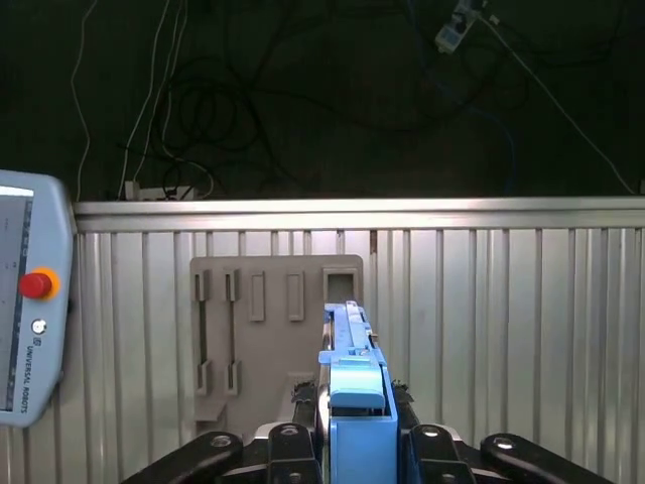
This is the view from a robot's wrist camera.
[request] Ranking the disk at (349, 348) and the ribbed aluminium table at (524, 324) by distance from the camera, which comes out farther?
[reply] The ribbed aluminium table.
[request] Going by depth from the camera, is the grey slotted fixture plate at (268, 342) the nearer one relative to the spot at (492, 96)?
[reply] Yep.
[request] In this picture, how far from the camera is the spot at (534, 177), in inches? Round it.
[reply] 51 inches.
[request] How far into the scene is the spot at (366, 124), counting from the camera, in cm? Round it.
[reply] 130 centimeters.
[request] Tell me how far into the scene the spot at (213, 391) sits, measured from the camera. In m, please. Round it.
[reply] 0.48 meters.
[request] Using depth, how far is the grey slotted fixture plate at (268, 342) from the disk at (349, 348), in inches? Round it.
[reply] 13 inches.
